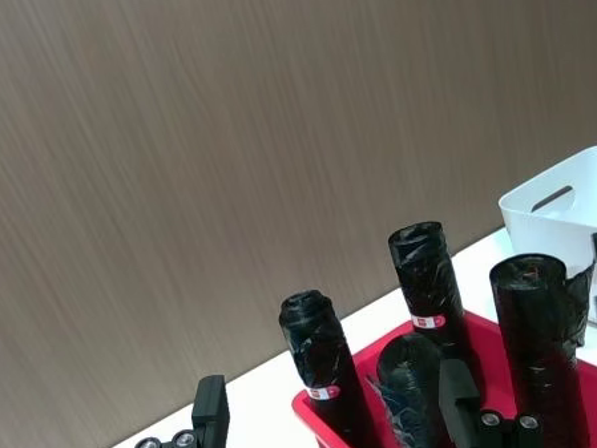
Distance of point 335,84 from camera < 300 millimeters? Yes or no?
No
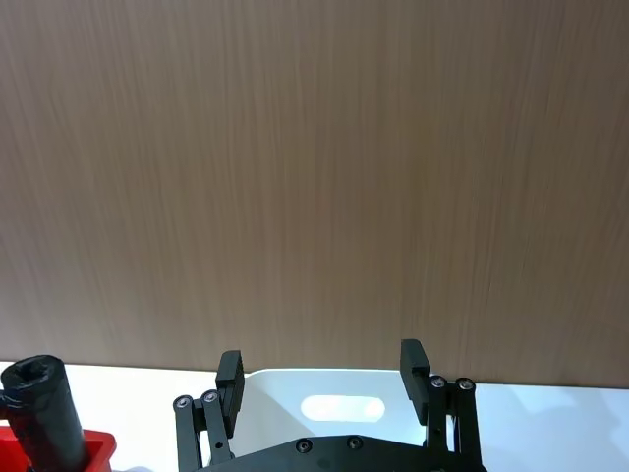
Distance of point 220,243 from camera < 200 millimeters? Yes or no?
No
